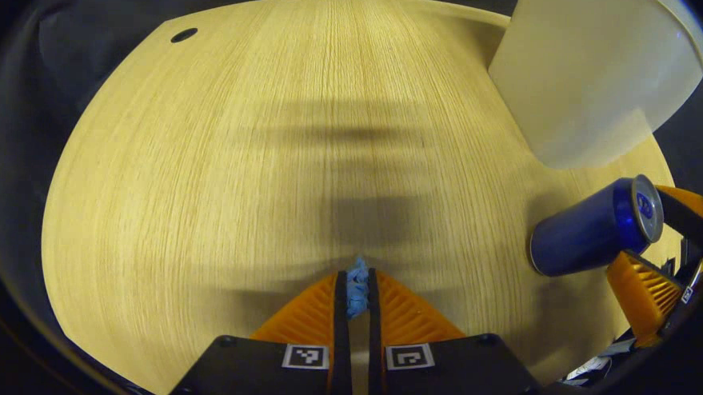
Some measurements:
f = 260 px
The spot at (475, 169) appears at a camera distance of 19.8 cm.
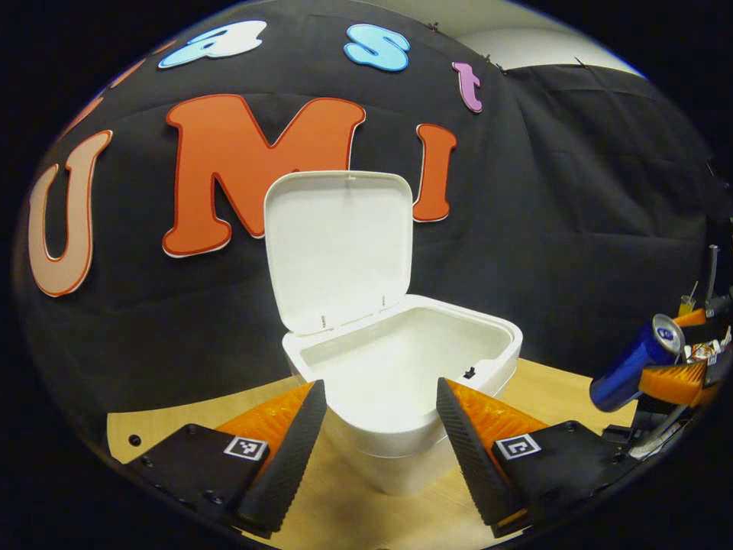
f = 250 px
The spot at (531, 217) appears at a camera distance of 66.8 cm.
